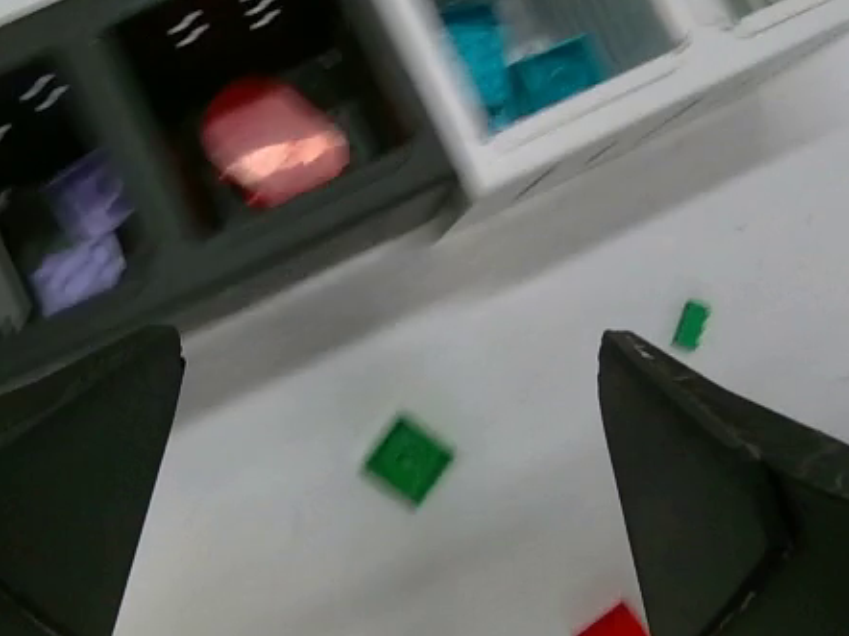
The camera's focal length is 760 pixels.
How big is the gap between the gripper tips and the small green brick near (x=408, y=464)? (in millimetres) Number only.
210
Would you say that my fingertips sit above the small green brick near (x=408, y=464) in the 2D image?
yes
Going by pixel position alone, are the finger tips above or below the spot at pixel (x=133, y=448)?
above
